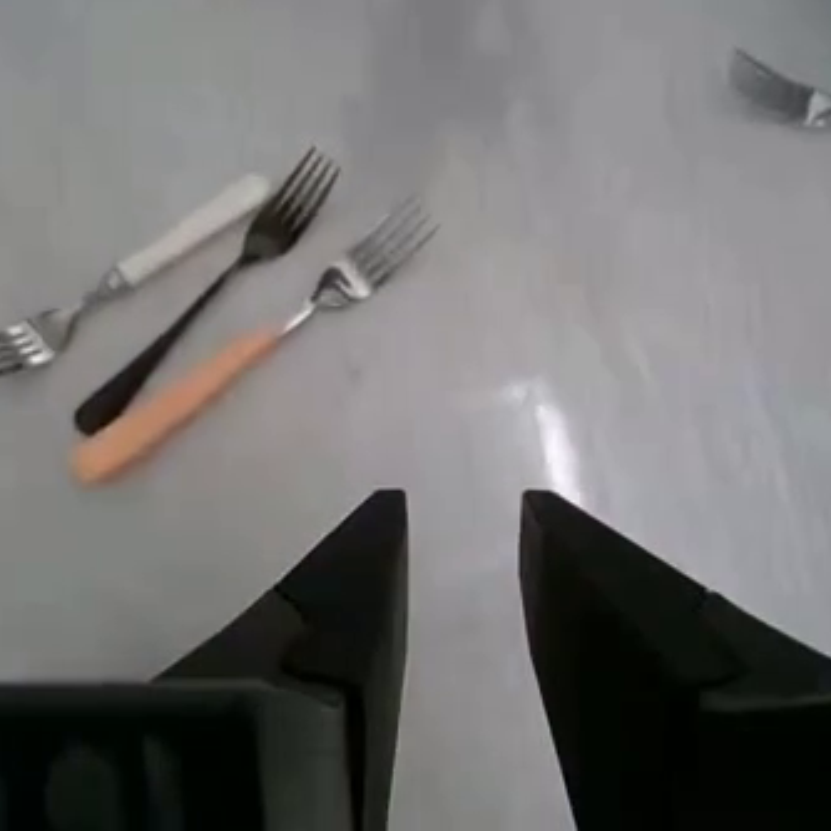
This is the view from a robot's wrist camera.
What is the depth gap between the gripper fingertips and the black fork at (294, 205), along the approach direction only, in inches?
12.3 in in the pointing direction.
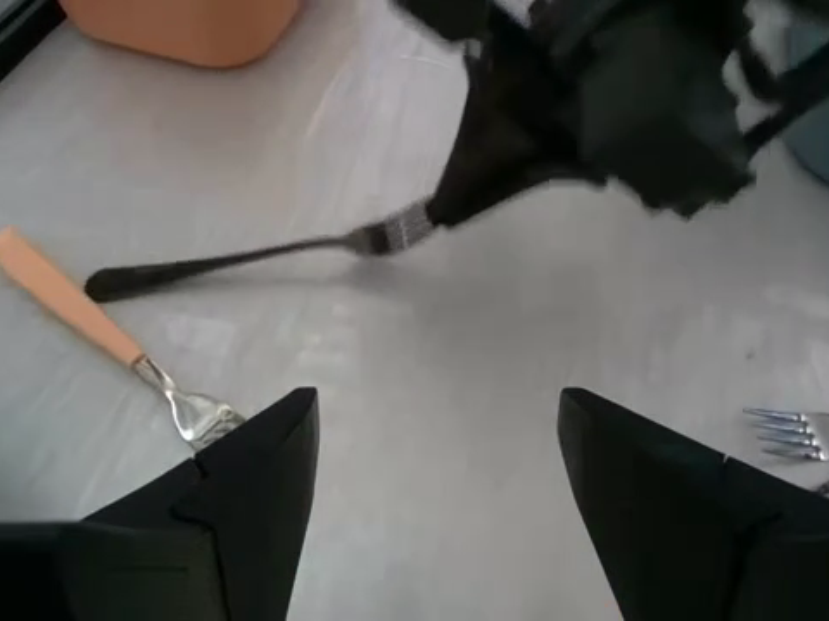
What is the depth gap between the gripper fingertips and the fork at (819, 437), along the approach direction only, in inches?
6.3 in in the pointing direction.
